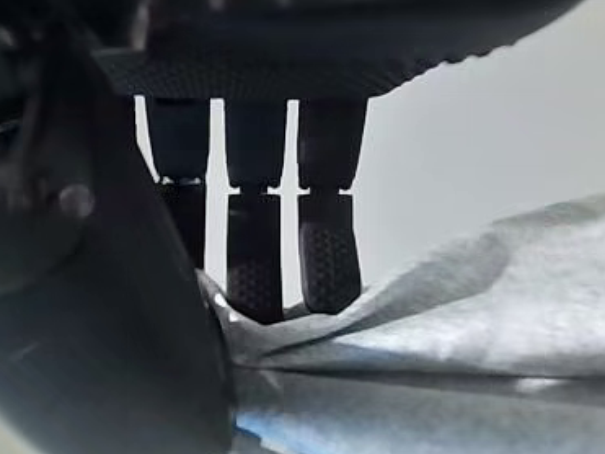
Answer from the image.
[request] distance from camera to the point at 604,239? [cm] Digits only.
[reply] 8.7
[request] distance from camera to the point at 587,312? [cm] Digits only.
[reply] 7.8
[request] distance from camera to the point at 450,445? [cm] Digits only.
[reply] 7.5
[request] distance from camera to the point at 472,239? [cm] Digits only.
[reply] 9.3
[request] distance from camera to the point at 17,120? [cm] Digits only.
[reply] 5.1
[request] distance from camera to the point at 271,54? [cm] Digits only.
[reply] 6.2
